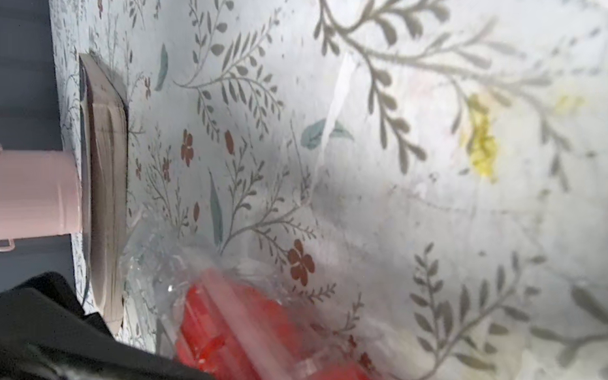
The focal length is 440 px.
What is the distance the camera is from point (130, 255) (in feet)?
1.081

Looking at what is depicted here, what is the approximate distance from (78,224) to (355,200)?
0.481 m

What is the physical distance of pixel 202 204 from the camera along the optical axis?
8.07 inches

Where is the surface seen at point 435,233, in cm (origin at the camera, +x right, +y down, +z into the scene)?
(2.9, 0.9, 9.3)

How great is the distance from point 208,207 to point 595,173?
6.36 inches

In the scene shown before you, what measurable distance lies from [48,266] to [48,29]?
28.3cm

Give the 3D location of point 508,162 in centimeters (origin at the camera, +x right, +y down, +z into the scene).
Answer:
(3.8, -0.5, 7.9)

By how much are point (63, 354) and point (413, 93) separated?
0.097 metres

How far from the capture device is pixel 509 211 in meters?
0.079

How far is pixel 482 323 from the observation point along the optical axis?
0.274 ft

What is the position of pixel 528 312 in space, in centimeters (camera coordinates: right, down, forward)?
(4.1, 2.1, 7.5)

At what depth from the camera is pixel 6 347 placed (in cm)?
10.6

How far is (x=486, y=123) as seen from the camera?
3.28 inches

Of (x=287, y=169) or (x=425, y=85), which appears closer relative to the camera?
(x=425, y=85)

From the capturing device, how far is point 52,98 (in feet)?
2.006

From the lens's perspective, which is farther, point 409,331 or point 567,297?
point 409,331

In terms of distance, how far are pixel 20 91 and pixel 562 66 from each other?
0.662 m

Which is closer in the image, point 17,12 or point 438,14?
point 438,14

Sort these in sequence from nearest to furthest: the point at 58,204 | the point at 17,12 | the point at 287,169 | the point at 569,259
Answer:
the point at 569,259
the point at 287,169
the point at 58,204
the point at 17,12

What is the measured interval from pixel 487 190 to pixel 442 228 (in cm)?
1.3

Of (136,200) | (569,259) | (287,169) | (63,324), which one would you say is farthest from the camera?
(136,200)

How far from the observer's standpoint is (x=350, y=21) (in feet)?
0.382

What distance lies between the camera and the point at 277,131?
0.147 metres
